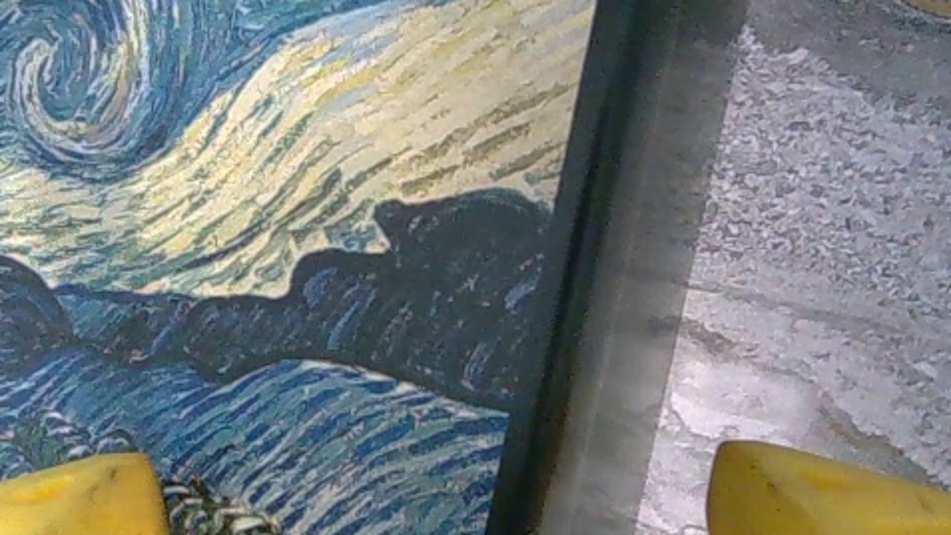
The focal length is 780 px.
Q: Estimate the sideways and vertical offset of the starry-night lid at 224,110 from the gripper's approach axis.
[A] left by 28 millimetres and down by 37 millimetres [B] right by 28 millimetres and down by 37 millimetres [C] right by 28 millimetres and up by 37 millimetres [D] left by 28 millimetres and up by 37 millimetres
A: [D] left by 28 millimetres and up by 37 millimetres
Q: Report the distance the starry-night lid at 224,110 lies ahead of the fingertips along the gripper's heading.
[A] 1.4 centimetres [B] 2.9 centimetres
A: [B] 2.9 centimetres
